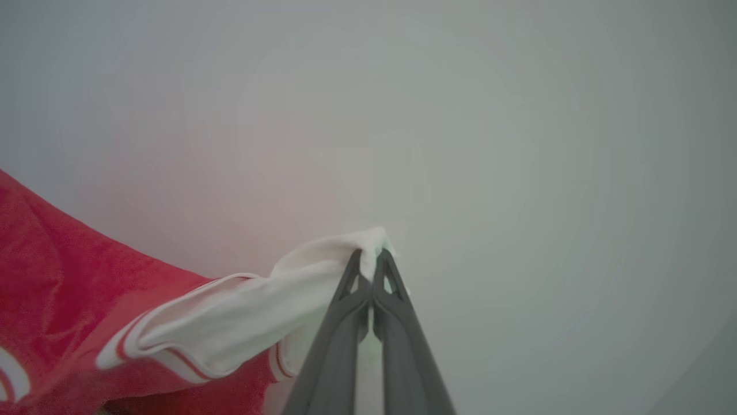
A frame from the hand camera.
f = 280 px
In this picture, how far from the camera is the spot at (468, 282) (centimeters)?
23.1 cm.
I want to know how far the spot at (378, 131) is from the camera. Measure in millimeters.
Close to 230 mm.
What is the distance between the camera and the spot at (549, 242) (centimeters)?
Depth: 20.6 cm.
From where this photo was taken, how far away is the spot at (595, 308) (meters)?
Maybe 0.212 m.
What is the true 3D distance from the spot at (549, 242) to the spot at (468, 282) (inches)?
Looks like 2.6 in.
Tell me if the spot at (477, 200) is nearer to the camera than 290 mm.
yes
